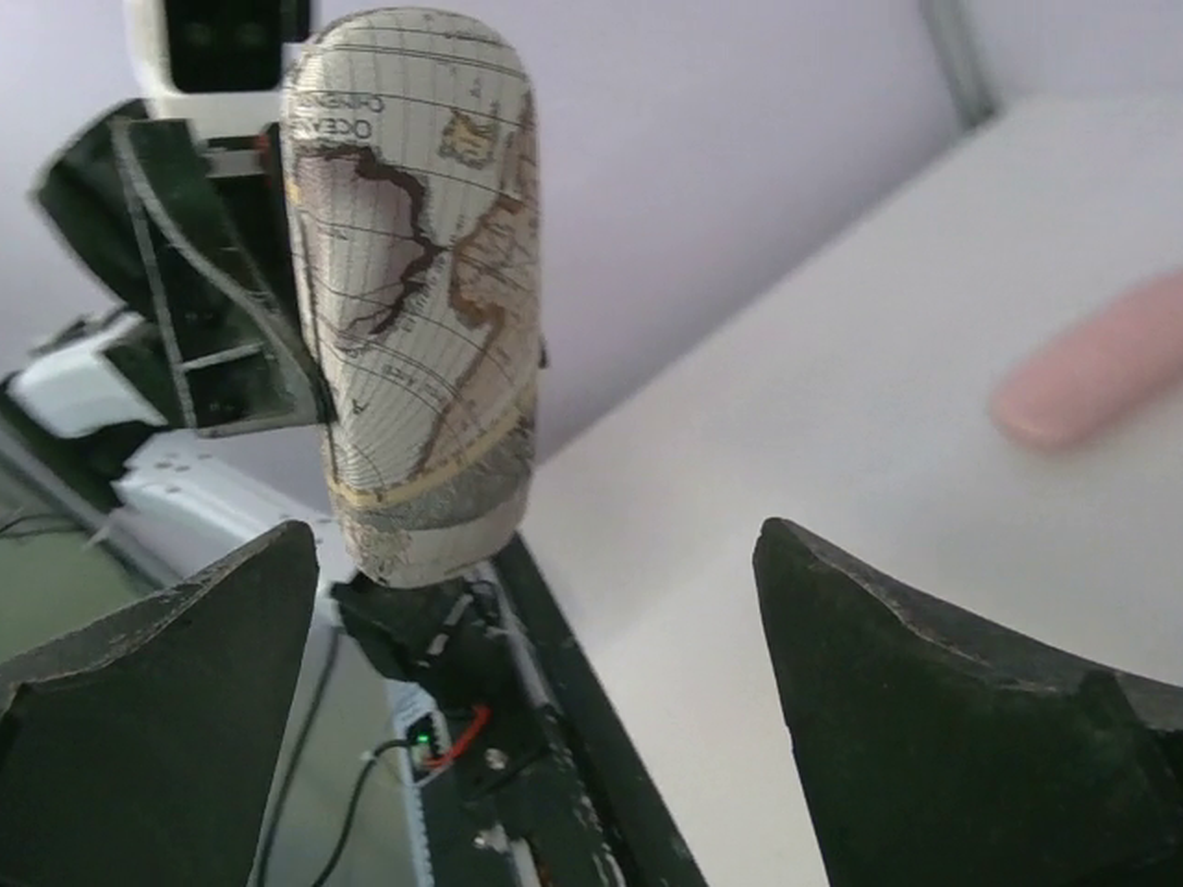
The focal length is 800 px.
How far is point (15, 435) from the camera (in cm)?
54.4
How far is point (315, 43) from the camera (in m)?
0.169
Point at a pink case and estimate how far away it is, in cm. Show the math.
Position in the image: (1182, 315)
Opposite edges: (1101, 310), (1155, 394)
Size in the image = √((1155 − 1101)² + (394 − 310)²) = 100 px
True size ≈ 6.1 cm
Distance from the camera = focal length × true size ÷ size in the image = 800 × 6.1 ÷ 100 = 48.8 cm
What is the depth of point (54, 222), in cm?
32.0
